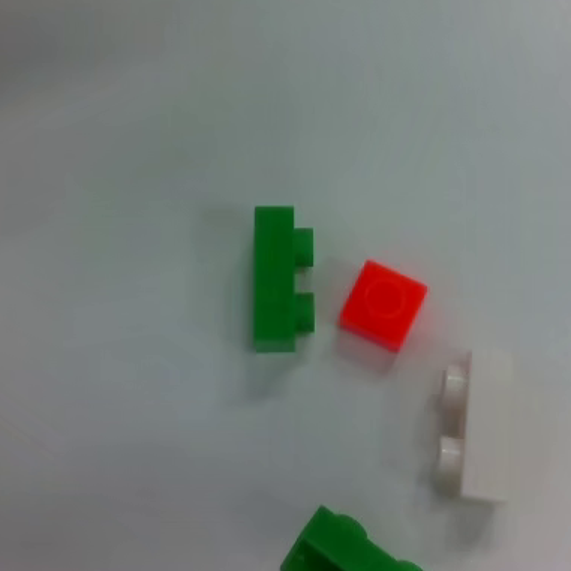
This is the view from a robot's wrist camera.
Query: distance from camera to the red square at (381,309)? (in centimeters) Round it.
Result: Approximately 21 centimeters
